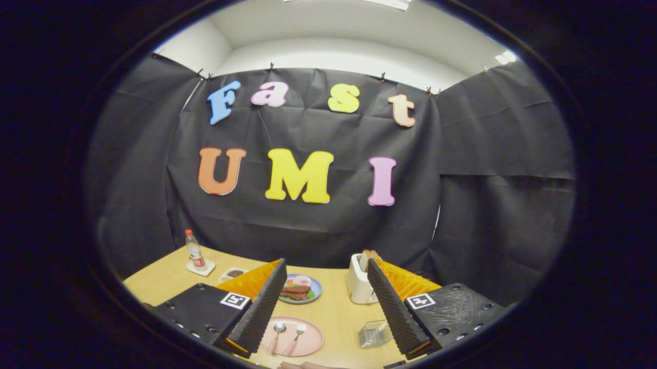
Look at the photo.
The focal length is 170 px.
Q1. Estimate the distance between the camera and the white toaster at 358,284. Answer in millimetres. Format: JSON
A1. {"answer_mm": 451}

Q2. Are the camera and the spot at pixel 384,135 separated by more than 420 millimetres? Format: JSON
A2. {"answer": true}

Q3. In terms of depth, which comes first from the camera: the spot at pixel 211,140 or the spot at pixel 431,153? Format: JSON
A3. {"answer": "spot at pixel 211,140"}

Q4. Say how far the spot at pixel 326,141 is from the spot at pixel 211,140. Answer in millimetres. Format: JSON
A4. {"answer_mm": 703}

